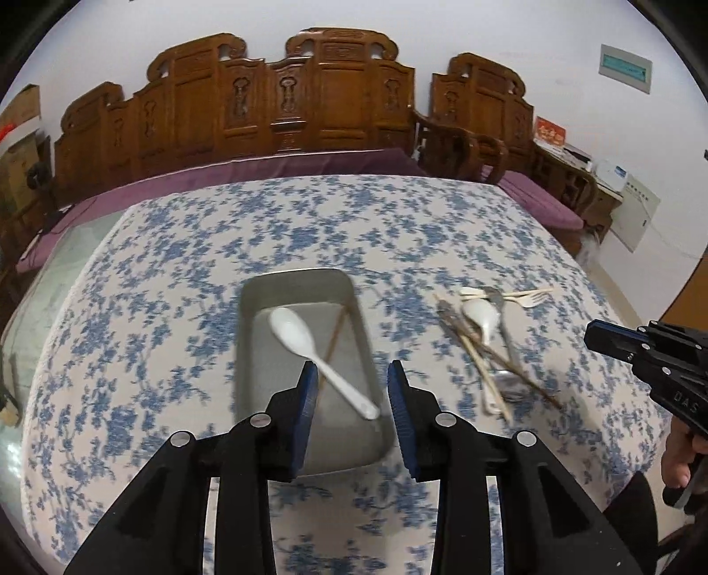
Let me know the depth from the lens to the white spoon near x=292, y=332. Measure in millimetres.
285 mm

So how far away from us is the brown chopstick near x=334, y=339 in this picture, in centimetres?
30 cm

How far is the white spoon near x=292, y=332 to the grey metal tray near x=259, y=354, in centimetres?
4 cm

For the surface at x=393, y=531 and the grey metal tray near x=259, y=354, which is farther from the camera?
the grey metal tray near x=259, y=354

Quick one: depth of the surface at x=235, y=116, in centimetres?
94 cm

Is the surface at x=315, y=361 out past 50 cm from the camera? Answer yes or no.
no

